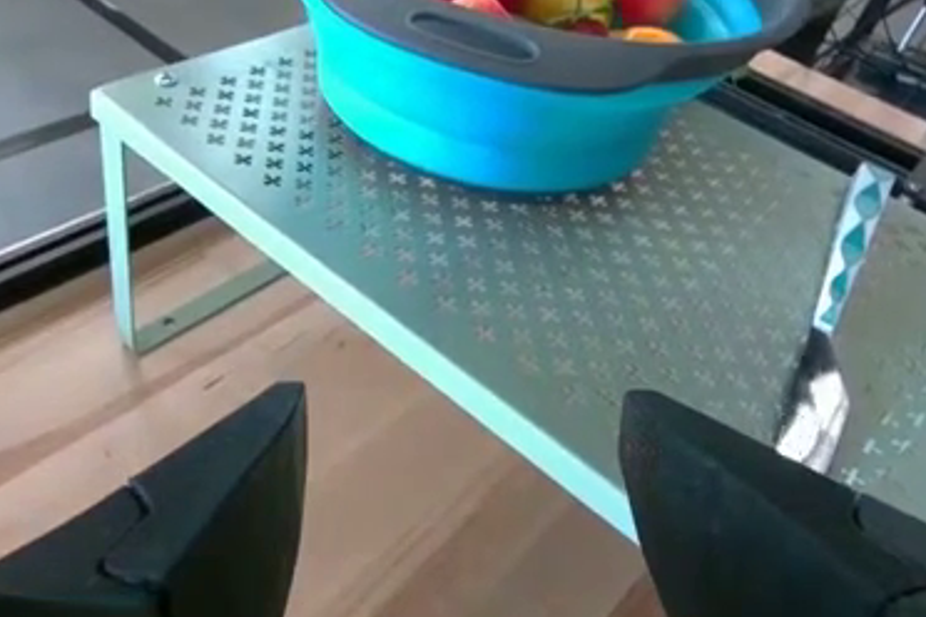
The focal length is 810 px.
[request] Is the bowl @ (519, 108) located right or left of the gripper in the camera view?
[reply] right
[request] In which vertical direction, as seen in the image, should the gripper move to get closer to the bowl @ (519, 108)?
[reply] up
